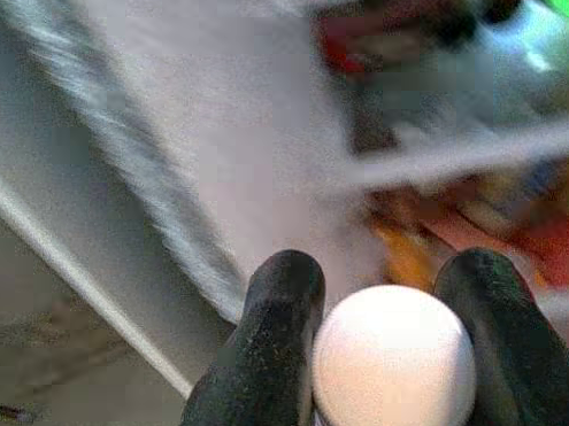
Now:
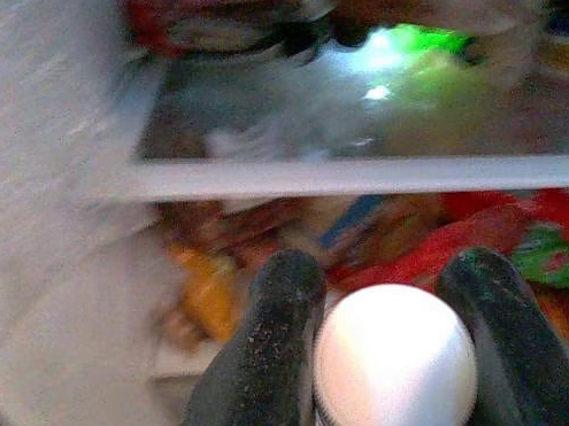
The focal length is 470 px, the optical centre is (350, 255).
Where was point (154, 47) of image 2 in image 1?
[346, 69]
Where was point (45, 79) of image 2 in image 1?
[289, 105]
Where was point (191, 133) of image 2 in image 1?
[381, 127]
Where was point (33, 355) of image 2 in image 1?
hidden
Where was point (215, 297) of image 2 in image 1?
[412, 266]
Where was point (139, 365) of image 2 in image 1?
hidden
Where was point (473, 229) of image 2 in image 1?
out of view
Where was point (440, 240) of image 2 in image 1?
out of view
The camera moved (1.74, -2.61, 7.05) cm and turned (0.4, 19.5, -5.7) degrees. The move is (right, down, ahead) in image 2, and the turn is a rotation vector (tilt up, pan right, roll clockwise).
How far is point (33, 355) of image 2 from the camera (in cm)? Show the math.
Same point in image 1: hidden, so can't triangulate
Depth ≈ 28.2 cm
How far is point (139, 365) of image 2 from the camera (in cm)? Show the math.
Same point in image 1: hidden, so can't triangulate
Depth ≈ 42.9 cm
